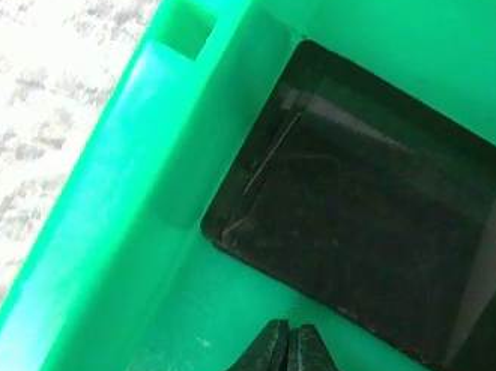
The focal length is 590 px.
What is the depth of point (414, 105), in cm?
15.1
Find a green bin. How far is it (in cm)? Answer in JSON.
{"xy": [78, 343], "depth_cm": 9.7}
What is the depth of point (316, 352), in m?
0.123
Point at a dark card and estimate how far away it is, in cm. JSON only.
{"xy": [408, 260], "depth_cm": 15.7}
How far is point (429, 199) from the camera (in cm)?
15.5
